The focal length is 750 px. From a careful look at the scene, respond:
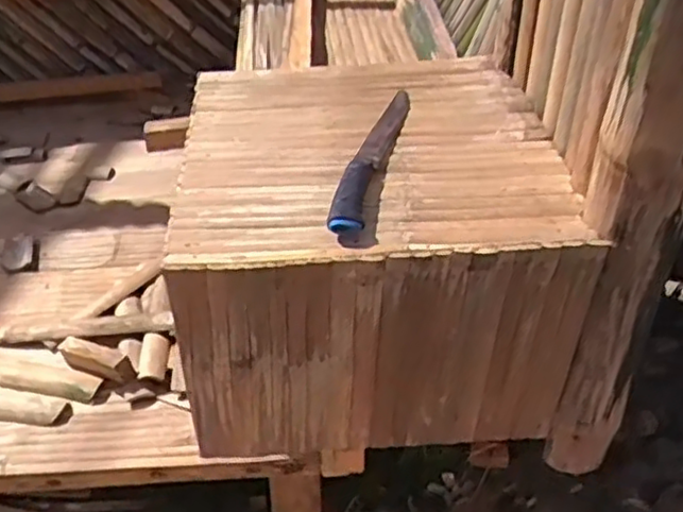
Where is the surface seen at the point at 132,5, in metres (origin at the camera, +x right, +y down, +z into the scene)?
(-0.685, -0.819, 2.418)

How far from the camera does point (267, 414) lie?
87.5cm

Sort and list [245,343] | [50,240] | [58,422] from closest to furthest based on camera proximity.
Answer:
[245,343], [58,422], [50,240]

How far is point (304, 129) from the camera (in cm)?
95.8

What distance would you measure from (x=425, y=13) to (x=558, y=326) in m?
0.975

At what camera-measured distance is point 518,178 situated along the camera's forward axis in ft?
2.858

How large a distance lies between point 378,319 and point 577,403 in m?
0.285

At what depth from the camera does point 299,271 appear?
2.448 feet

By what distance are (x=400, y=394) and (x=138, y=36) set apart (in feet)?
6.663

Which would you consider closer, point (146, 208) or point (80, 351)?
point (80, 351)

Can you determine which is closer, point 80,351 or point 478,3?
point 478,3

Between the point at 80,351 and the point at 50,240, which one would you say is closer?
the point at 80,351

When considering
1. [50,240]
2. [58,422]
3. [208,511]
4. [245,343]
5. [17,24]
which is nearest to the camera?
[245,343]

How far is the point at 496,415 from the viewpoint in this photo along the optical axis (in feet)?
3.036

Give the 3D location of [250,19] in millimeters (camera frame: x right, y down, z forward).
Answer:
(-230, -595, 1870)

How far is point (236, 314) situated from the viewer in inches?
30.78

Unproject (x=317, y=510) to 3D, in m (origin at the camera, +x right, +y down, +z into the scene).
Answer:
(-0.053, 0.547, 1.605)

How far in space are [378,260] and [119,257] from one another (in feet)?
4.250

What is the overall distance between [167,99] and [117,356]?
1340mm

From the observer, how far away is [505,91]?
1.044m

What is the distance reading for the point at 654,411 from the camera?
191.8 centimetres

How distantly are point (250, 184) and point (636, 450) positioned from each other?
1.385 m

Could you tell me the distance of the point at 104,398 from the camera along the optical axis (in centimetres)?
153.5
